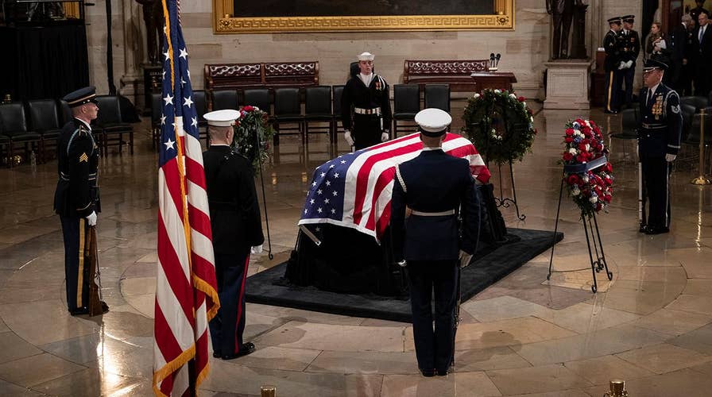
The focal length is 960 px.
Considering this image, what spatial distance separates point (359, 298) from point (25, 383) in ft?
8.83

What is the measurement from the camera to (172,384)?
532 cm

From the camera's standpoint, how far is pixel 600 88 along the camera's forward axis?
2109cm

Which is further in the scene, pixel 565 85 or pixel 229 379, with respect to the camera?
pixel 565 85

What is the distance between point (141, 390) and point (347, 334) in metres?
1.65

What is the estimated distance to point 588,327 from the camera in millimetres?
7184

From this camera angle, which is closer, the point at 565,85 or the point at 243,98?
the point at 243,98

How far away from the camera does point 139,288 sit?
27.8 feet

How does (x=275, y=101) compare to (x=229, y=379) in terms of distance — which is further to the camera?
(x=275, y=101)

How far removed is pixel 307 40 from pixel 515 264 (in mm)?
14212

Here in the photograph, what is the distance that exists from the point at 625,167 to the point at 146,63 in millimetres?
11364

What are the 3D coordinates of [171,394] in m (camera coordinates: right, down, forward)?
(-1.03, 1.09, 5.34)

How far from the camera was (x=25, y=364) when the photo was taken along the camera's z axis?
6.66 metres

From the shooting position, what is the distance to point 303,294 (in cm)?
798

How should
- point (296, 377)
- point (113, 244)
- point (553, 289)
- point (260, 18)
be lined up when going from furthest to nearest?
point (260, 18) → point (113, 244) → point (553, 289) → point (296, 377)

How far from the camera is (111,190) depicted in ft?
42.5

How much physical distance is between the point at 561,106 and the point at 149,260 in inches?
513

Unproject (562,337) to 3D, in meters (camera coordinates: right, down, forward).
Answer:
(1.50, 1.01, 6.99)

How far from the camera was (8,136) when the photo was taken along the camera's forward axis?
1451 cm

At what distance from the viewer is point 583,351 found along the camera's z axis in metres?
6.68

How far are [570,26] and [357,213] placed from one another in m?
14.0

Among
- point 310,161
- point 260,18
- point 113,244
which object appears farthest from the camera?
point 260,18

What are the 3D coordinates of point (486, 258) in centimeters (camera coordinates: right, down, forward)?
(121, 56, 892)
